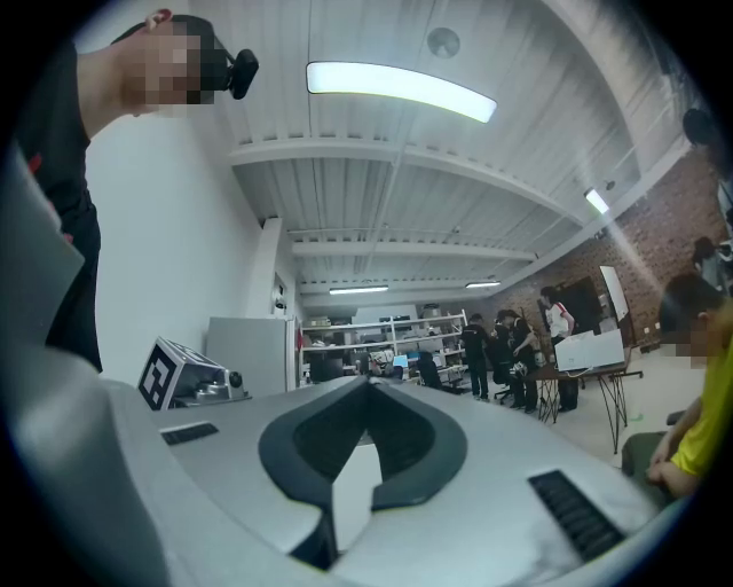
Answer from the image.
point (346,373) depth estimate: 342.1cm
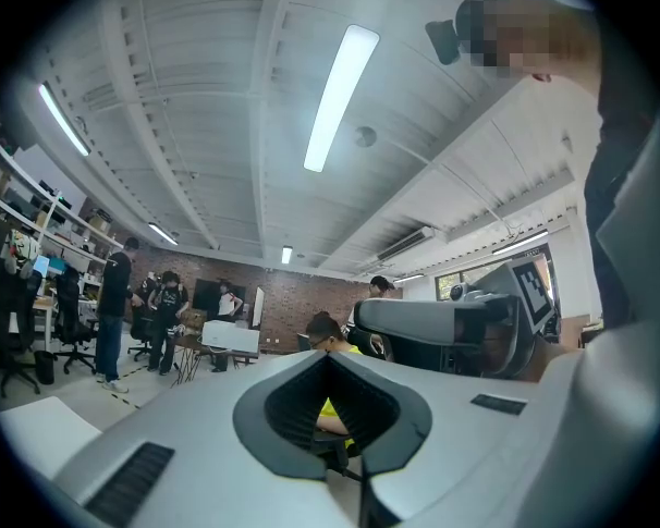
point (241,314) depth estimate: 394.0cm
